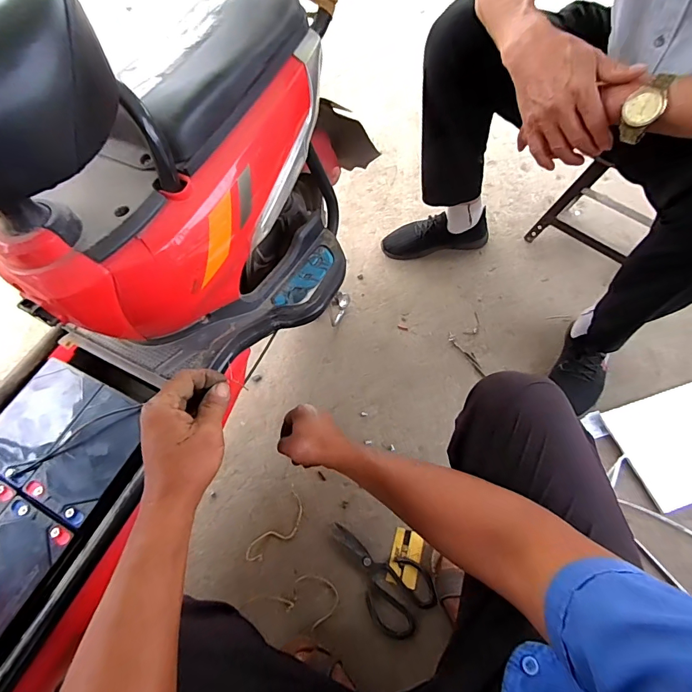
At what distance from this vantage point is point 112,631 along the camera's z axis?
0.28 meters

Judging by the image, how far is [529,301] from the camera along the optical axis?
965mm

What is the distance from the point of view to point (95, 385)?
0.52 metres

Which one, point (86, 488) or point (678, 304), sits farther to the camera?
point (678, 304)

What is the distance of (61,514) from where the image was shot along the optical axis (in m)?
0.44

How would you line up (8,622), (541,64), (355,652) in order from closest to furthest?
(8,622)
(541,64)
(355,652)

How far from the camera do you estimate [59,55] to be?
24.9cm

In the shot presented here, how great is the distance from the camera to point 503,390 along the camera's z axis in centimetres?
46.2

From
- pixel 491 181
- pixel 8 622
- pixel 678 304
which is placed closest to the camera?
pixel 8 622

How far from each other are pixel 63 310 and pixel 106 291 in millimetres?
47

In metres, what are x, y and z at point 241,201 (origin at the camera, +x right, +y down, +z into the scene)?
(-0.119, -0.164, 0.451)

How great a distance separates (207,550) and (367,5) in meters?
2.11

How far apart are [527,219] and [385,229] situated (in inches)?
15.40

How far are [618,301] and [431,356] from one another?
36.1 cm

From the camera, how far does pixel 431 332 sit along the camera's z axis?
919 mm

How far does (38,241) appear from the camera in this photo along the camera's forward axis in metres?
0.34

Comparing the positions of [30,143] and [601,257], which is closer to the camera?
[30,143]

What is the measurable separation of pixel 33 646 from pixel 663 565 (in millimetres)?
859

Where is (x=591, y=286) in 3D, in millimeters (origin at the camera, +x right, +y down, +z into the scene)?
(576, -139, 929)

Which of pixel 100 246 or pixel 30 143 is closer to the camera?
pixel 30 143

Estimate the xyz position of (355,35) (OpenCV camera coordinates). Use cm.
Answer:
(3.8, -121.3, 154.5)

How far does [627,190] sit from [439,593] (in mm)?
1094

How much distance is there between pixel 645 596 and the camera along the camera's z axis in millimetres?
255
